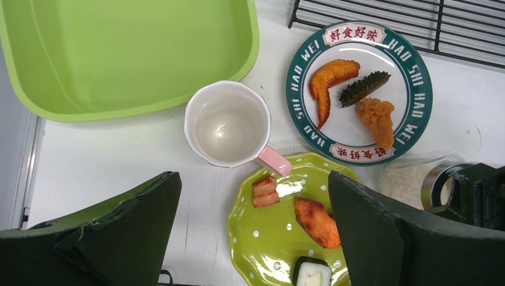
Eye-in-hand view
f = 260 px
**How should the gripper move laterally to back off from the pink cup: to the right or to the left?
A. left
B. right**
B.

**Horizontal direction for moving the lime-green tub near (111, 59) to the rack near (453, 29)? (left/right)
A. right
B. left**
A.

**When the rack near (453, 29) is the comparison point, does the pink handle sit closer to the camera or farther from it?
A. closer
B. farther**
A.

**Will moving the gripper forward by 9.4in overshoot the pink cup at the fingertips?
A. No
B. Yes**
B.

